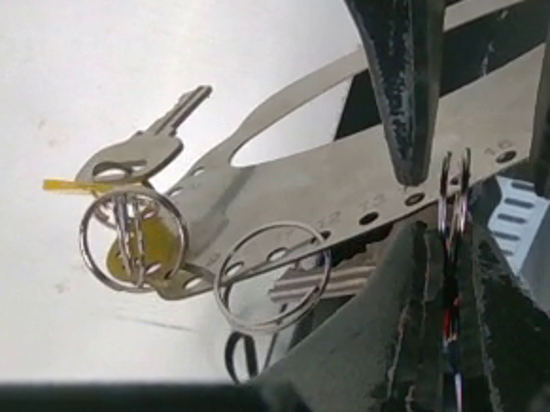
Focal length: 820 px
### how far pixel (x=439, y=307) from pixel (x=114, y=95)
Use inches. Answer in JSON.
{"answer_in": 14.1}

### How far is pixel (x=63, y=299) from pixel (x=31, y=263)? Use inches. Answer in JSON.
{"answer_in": 1.1}

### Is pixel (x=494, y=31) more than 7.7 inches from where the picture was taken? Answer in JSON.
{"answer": true}

